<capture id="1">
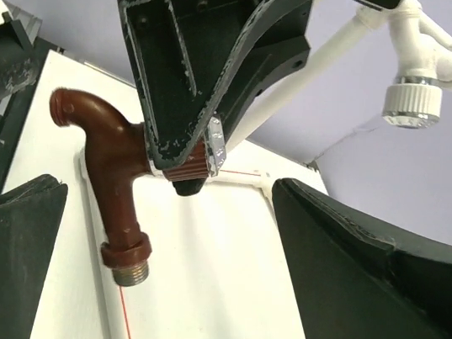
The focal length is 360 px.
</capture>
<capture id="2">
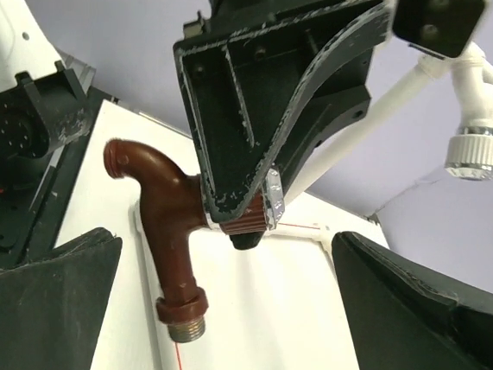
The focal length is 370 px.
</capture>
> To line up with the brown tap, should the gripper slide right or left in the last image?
Left.
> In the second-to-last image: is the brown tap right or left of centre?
Left.
